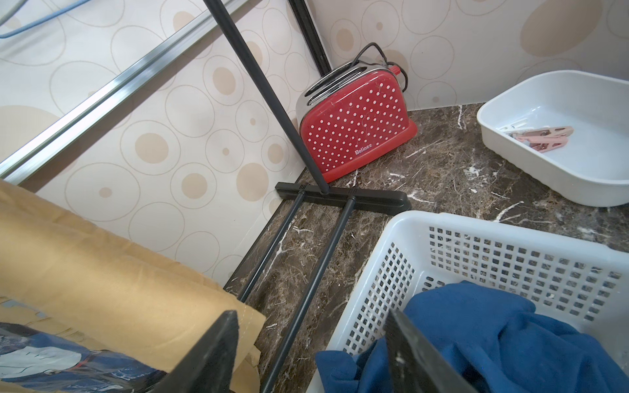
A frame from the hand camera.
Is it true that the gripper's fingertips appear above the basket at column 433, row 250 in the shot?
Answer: No.
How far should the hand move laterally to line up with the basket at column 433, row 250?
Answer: 18.2 centimeters to the right or so.
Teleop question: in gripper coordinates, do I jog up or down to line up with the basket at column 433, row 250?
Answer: It's down in the gripper's frame.
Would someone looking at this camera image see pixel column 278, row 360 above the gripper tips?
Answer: No.
